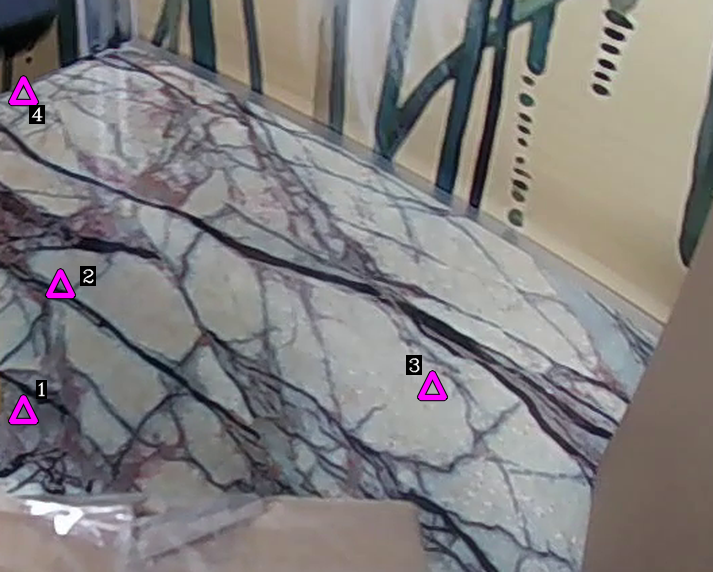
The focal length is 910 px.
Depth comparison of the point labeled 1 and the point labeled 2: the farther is the point labeled 2.
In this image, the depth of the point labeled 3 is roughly 468 millimeters.
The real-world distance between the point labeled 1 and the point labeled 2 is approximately 96 millimeters.
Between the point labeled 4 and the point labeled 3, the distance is 395 millimeters.
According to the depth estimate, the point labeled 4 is 649 millimeters from the camera.
